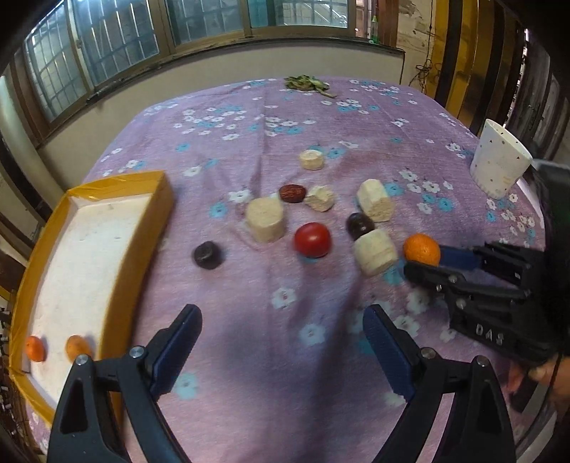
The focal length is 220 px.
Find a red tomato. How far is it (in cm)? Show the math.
Location: (312, 240)
Edge pixels: (293, 240), (331, 240)
Size in pixels = 331 − 293 = 38 px
Real size ≈ 3.2 cm
Distance = focal length × real size / size in pixels = 220 × 3.2 / 38 = 18.5 cm
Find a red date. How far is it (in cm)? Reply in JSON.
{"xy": [292, 192], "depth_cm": 21.3}
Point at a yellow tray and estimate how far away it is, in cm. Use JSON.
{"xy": [157, 228], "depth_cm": 20.3}
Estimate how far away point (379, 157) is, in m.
0.260
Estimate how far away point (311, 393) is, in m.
0.128
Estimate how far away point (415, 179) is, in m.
0.238
